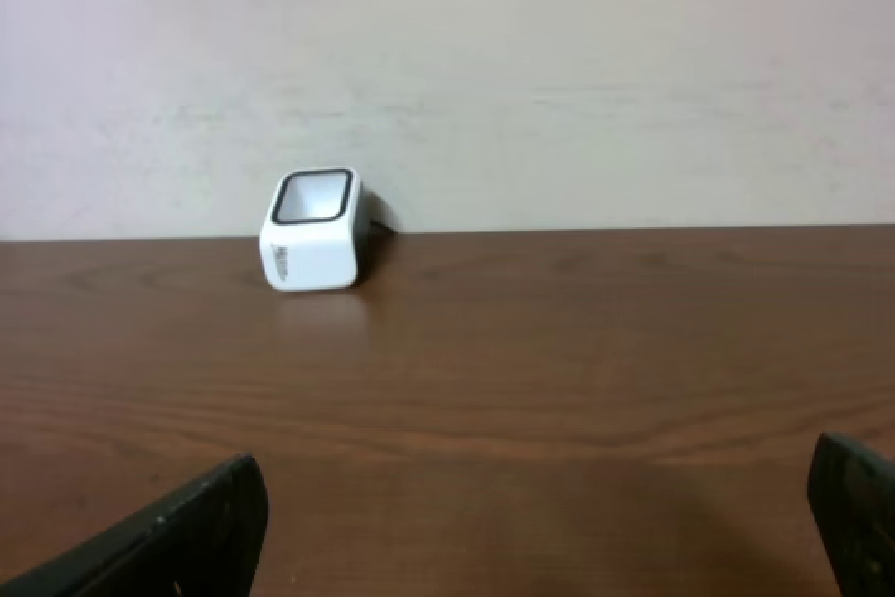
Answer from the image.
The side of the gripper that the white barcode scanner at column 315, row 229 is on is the left.
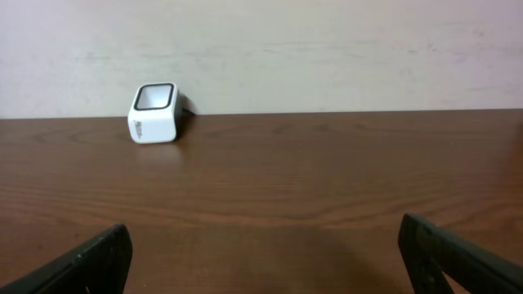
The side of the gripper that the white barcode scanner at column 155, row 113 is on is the left.
